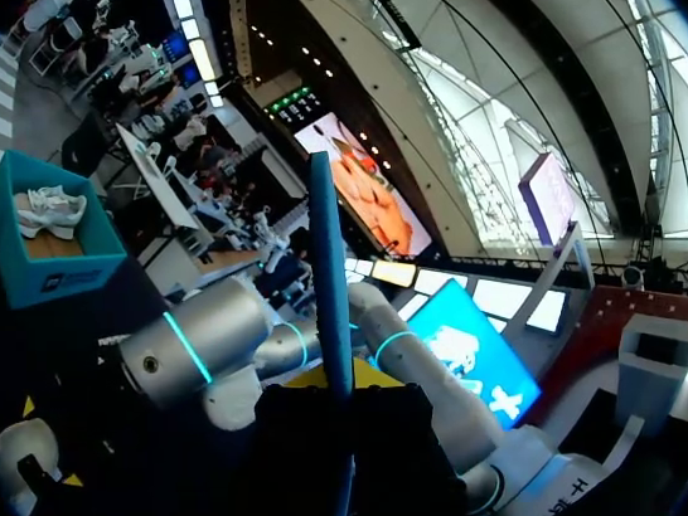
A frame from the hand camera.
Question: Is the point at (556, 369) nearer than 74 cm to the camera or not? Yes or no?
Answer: No

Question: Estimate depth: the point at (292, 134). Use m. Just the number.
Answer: 6.284

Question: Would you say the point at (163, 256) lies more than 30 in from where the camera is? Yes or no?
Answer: Yes

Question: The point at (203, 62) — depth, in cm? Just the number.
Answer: 510.9

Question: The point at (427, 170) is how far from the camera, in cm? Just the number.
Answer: 561.9

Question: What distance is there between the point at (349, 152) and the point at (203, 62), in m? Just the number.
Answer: 5.046

